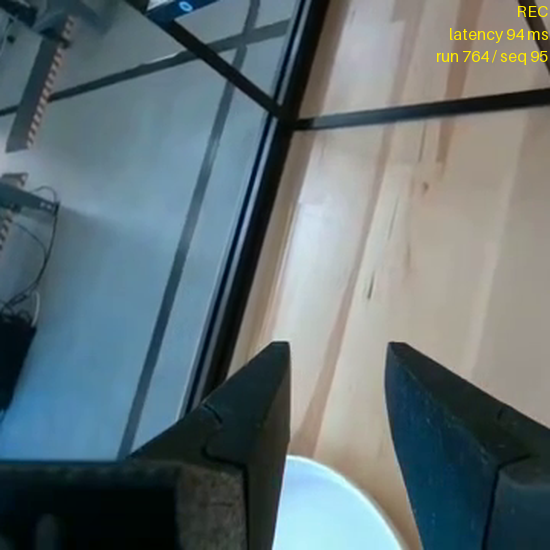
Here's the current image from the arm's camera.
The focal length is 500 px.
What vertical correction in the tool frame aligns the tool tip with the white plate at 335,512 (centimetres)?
17 cm down

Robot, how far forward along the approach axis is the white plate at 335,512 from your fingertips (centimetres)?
13 cm

